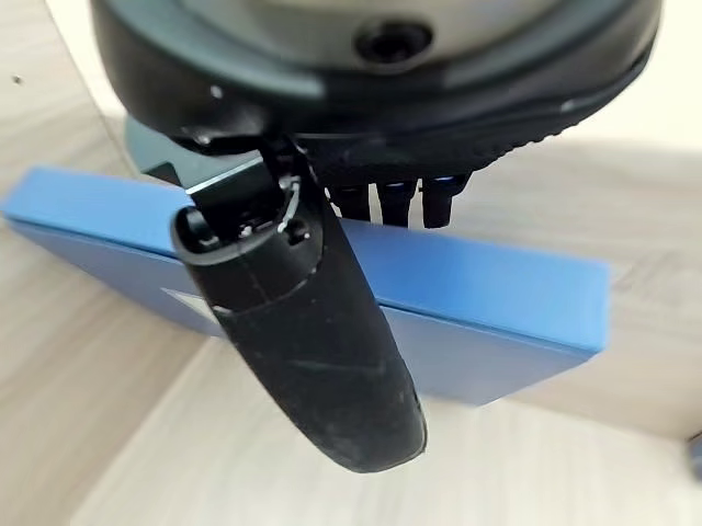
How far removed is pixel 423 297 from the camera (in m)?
0.112

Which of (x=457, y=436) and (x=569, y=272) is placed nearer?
(x=569, y=272)

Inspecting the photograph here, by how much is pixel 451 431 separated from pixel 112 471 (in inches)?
11.73

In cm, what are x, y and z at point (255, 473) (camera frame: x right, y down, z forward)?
(-8.0, 16.9, 28.0)

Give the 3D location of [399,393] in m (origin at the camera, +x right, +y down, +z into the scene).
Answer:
(0.012, 0.030, 0.082)

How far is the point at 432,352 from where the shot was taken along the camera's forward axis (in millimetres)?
153

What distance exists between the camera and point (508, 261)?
11.4cm

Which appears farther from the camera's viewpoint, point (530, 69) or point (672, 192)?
point (672, 192)

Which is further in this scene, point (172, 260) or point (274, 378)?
point (172, 260)

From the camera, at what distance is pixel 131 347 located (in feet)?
0.968

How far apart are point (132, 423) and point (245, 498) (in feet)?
0.420

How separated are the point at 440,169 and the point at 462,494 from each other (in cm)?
28.5

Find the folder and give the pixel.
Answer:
(483, 295)

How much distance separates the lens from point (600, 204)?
0.561 ft

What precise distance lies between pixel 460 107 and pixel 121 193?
0.144 meters

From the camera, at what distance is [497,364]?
142 millimetres

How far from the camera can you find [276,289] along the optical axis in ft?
0.184

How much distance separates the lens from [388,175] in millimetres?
77
